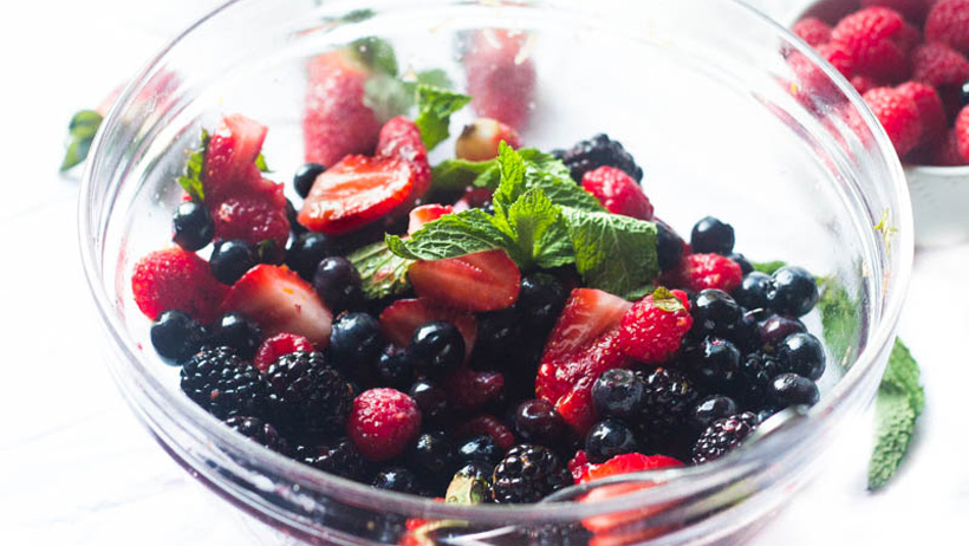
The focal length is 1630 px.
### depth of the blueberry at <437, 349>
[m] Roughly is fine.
Depth: 0.41 m.

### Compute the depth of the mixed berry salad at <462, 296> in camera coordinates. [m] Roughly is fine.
0.42 m, roughly.

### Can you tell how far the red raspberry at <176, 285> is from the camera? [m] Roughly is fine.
0.42 m.

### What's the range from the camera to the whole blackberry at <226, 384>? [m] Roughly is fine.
Around 0.39 m.

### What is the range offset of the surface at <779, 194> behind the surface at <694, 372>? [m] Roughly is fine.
Close to 0.07 m.

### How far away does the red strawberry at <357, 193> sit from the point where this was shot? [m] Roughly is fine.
0.45 m or so.

